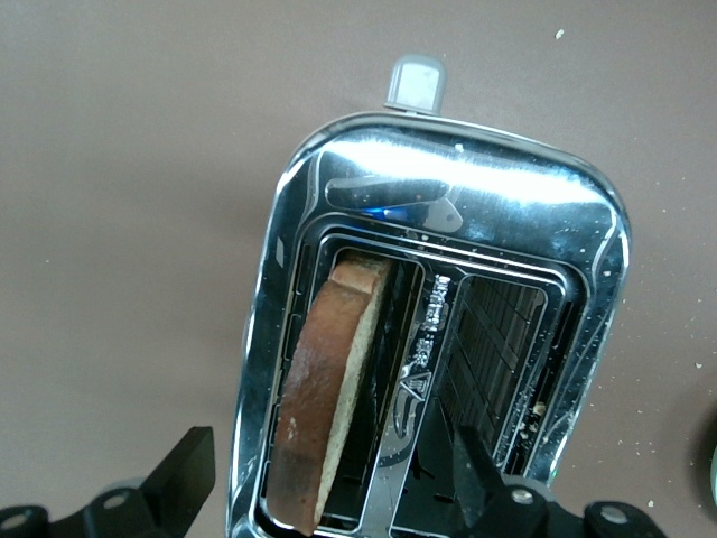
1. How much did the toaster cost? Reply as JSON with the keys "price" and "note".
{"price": null, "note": "The photo doesn't show what the toaster cost."}
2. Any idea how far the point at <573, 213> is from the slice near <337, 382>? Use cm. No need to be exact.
around 11 centimetres
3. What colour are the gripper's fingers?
The gripper's fingers are black.
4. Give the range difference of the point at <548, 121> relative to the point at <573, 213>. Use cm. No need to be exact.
around 16 centimetres
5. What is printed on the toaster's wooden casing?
The toaster's casing isn't wooden; it's shiny metal.
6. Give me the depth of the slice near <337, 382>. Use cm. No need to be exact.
around 14 centimetres
